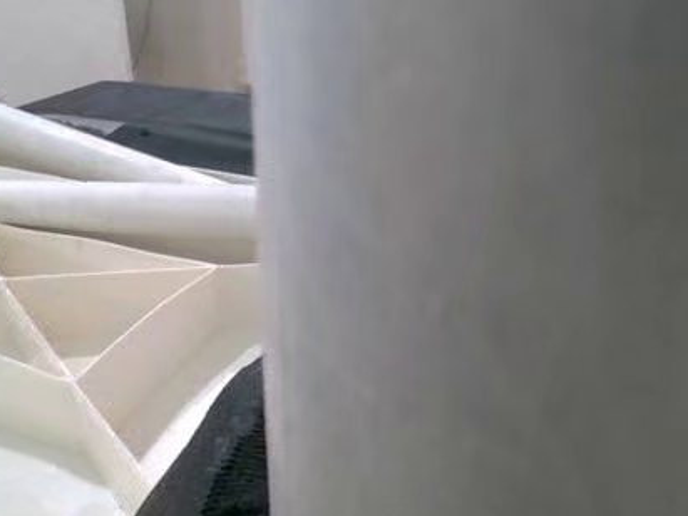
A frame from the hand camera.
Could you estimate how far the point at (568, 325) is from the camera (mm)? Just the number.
50
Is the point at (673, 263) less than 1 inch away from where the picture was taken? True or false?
false
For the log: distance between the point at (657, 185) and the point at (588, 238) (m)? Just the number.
0.006
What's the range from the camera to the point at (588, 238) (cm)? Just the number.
4.8
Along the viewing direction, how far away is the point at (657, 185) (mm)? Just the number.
46
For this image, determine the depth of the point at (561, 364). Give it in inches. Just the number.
2.0
